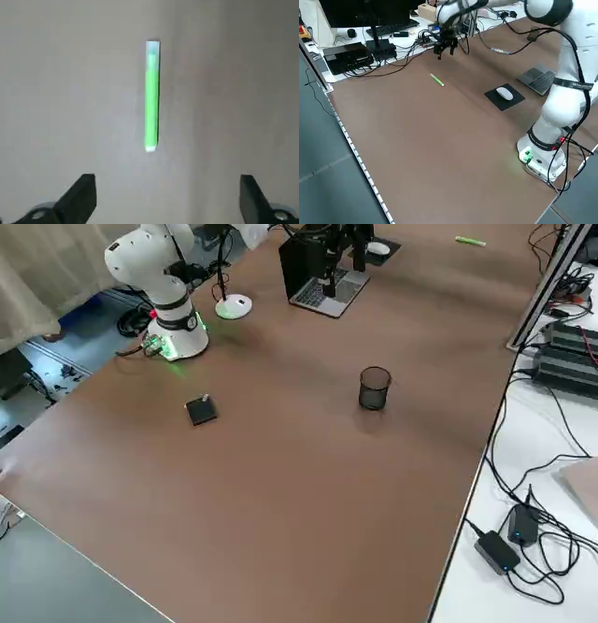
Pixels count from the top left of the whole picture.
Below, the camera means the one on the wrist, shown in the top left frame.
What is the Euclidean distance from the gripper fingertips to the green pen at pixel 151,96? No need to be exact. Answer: Looks like 151 mm.
